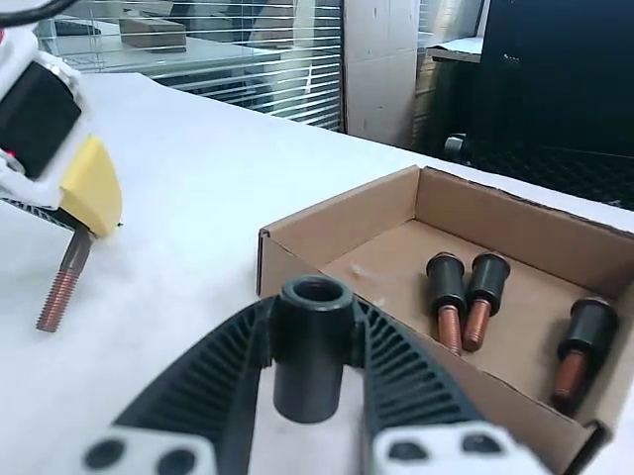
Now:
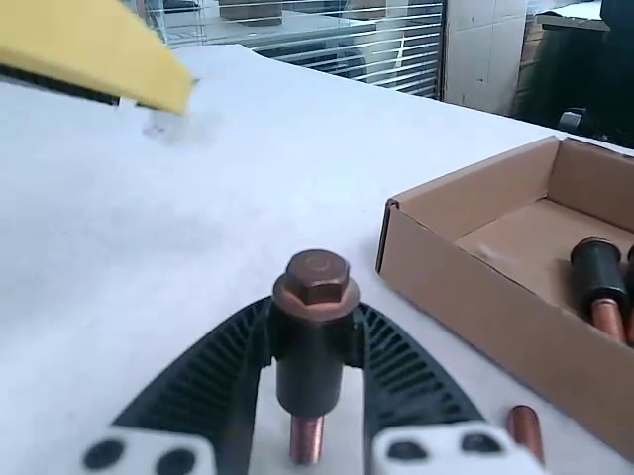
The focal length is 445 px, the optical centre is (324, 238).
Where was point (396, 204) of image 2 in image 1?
[267, 233]
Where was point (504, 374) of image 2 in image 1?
hidden
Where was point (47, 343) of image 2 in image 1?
out of view
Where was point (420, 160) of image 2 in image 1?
[309, 188]
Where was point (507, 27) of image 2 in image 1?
[401, 59]
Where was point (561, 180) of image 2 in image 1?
[424, 203]
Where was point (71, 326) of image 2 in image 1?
out of view
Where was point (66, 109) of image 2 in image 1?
out of view
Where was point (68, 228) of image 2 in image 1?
out of view
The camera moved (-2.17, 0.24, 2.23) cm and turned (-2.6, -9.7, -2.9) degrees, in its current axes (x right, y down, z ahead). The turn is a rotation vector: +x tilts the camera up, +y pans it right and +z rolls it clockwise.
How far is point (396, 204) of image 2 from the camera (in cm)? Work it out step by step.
Same point in image 1: (267, 233)
Lens distortion: small
Corrected for the turn = (267, 233) rotated by (2.6, 9.7, 2.9) degrees = (343, 212)
Parallax in x = 343 − 396 = -53 px
Pixels from centre = 343 − 324 = 19 px
Depth = (focal length × move right − pixels from centre × move ahead) ÷ parallax = (445 × (-2.17) − 19 × 2.23) ÷ (-53) = (-965.65 − 42.37) ÷ (-53) = -1008.02 ÷ (-53) = 19.0 cm
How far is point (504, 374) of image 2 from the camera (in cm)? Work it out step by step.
Same point in image 1: hidden, so can't triangulate
Depth by eye ≈ 17.6 cm
